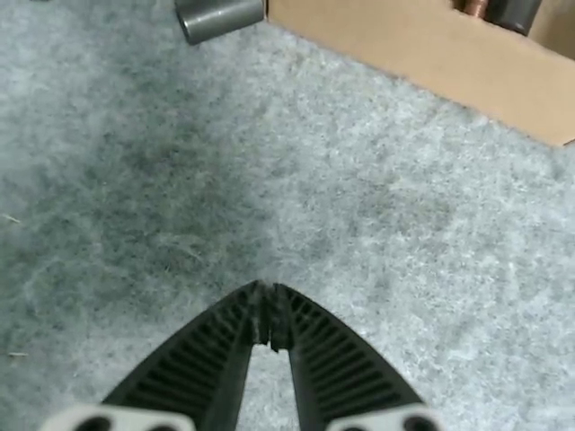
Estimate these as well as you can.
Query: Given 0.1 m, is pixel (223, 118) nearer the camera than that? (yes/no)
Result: No
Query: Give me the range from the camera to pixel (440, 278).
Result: 0.17 m
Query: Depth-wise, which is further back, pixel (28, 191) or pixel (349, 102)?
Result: Pixel (349, 102)
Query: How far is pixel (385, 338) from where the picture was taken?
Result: 0.16 m
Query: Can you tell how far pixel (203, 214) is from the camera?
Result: 0.16 m
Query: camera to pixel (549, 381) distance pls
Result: 0.17 m
